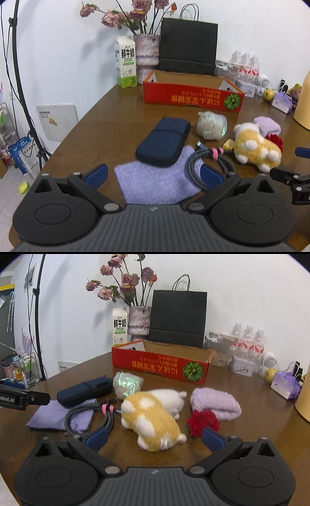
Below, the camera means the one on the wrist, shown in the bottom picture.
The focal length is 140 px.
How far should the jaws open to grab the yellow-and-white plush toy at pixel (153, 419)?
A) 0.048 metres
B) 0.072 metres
A)
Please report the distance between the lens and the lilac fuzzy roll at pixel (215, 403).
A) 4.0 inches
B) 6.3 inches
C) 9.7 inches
C)
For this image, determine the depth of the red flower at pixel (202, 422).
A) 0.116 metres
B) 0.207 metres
B)
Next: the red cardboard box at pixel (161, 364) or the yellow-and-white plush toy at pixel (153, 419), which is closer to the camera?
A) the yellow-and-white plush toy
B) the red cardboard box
A)
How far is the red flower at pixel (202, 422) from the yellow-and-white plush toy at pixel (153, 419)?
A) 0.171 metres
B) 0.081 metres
B)
